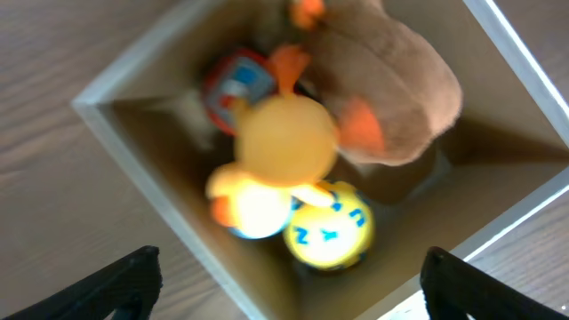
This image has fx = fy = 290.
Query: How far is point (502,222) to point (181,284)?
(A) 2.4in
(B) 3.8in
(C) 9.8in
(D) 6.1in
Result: (C) 9.8in
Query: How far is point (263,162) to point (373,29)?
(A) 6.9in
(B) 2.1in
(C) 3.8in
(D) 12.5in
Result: (C) 3.8in
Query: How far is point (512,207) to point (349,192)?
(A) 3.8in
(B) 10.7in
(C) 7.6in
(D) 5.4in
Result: (A) 3.8in
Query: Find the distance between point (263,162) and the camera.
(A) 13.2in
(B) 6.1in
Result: (B) 6.1in
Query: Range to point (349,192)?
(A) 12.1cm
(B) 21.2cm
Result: (B) 21.2cm
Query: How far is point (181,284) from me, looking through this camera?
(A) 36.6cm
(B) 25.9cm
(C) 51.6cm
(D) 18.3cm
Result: (B) 25.9cm
